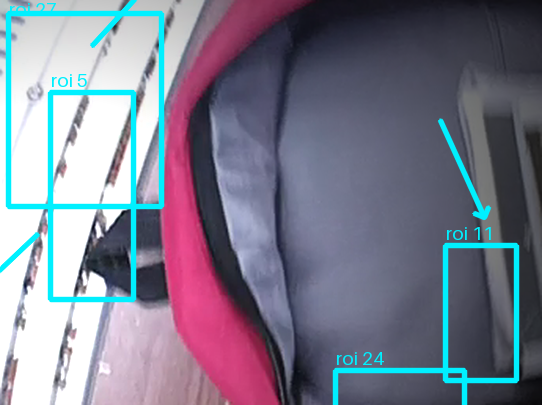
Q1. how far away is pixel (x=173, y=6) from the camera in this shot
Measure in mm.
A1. approx. 298 millimetres

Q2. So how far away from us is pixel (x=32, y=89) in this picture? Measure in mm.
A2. approx. 283 millimetres

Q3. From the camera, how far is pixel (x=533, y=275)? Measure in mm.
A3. approx. 263 millimetres

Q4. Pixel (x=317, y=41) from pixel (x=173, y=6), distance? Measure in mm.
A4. approx. 90 millimetres

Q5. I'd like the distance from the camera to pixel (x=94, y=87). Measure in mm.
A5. approx. 288 millimetres

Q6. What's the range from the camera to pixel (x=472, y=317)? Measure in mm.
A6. approx. 274 millimetres

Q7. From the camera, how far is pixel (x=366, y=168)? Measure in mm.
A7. approx. 279 millimetres

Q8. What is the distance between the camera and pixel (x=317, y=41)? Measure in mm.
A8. approx. 284 millimetres

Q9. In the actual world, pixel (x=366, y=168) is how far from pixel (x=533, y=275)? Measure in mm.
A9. approx. 109 millimetres

